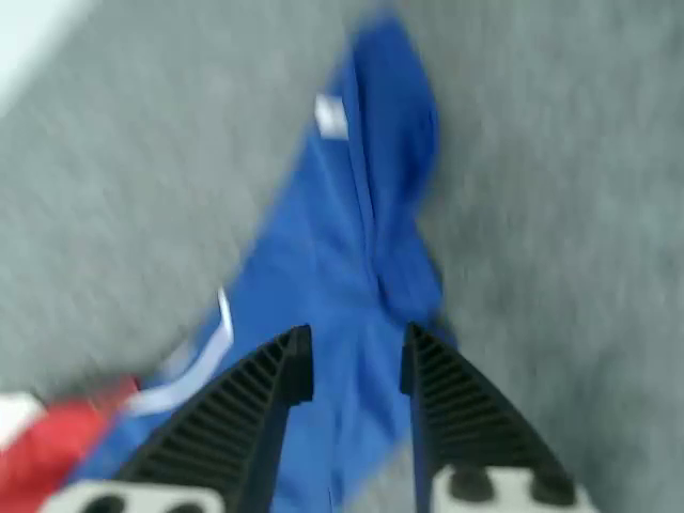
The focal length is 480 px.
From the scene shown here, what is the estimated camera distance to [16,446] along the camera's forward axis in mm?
304

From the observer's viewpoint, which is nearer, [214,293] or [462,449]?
[462,449]

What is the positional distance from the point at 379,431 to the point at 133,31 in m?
0.318

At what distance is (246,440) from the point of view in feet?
0.295

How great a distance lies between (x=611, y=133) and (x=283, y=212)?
0.194 m

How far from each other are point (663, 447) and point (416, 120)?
224mm

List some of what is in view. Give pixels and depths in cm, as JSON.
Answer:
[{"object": "red shirt", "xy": [43, 470], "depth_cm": 29.6}, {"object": "blue shirt", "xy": [363, 234], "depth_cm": 29.2}]

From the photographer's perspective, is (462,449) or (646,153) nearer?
(462,449)

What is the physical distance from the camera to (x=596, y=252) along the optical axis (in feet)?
0.867

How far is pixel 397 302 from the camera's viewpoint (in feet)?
0.937

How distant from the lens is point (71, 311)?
34.3 cm

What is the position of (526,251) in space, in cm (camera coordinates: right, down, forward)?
(10.5, -0.3, 27.3)

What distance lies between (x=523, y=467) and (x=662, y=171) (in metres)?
0.241

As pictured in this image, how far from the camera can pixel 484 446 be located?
3.33 inches

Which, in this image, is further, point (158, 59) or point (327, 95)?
point (158, 59)

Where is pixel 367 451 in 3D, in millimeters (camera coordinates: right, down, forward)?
(16, 117, 291)

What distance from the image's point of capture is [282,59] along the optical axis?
0.314 metres

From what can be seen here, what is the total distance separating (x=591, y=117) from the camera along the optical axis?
0.268m
